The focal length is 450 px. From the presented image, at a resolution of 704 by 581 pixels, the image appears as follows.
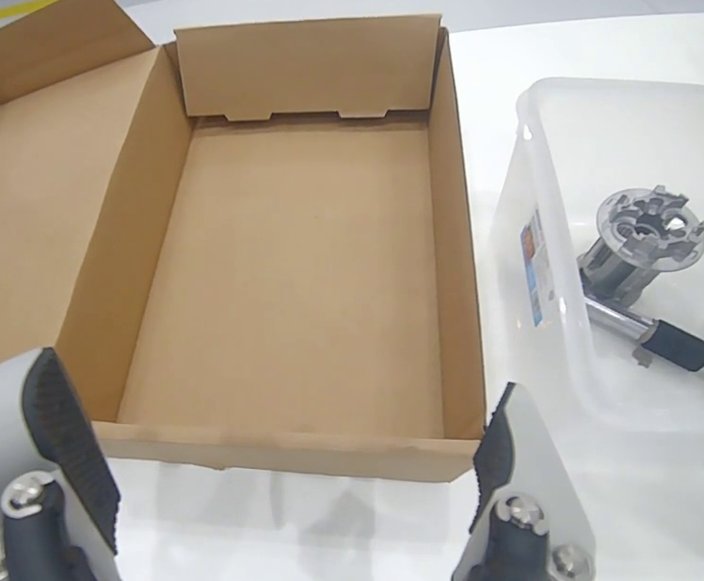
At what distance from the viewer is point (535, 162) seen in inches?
10.48

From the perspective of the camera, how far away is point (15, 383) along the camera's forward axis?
8.0 centimetres

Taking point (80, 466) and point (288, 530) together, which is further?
point (288, 530)

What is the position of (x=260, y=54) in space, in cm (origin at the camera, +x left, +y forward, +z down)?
(7.1, 36.9, -18.2)

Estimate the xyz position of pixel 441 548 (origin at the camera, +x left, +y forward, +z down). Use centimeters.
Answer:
(-5.0, 23.7, 13.8)

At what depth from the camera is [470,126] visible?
418 mm

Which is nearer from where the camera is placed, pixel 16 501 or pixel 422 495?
pixel 16 501

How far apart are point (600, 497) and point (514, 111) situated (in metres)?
0.309

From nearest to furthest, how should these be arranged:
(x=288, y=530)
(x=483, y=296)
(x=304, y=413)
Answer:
(x=288, y=530)
(x=304, y=413)
(x=483, y=296)

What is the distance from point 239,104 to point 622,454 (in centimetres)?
36.8

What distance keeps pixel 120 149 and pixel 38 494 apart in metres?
0.281

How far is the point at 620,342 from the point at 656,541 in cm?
11.8

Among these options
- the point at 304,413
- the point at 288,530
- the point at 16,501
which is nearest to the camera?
the point at 16,501

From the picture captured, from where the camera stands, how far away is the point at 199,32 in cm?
35.6

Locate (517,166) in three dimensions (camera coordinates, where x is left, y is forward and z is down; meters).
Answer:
(-0.094, 0.299, -0.071)

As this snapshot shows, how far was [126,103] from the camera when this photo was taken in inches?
12.75

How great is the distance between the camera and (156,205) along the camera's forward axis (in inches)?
13.18

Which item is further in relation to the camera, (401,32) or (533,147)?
(401,32)

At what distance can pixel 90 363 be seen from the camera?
242 mm

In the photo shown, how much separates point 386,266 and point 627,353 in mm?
157

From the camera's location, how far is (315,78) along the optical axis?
382mm

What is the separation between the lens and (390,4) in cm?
158.6

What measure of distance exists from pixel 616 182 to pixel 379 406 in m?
0.220
